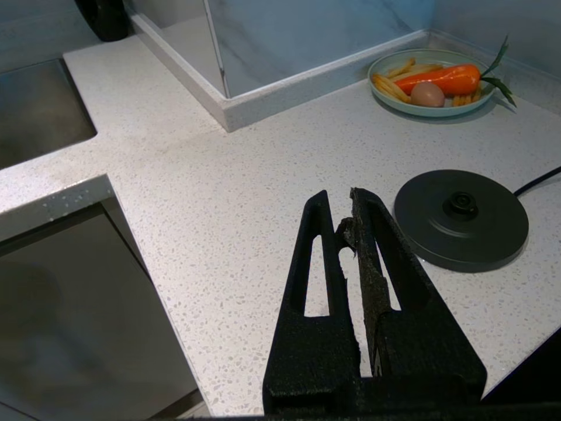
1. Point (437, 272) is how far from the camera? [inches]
13.5 inches from the camera.
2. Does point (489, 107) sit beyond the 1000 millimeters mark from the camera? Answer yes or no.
no
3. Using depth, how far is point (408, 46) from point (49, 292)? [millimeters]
697 millimeters
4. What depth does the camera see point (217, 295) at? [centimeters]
Point (217, 295) sits about 36.1 centimeters away.
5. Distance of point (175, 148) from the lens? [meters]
Roughly 0.534 meters from the viewpoint.
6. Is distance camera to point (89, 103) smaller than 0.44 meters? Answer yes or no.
no
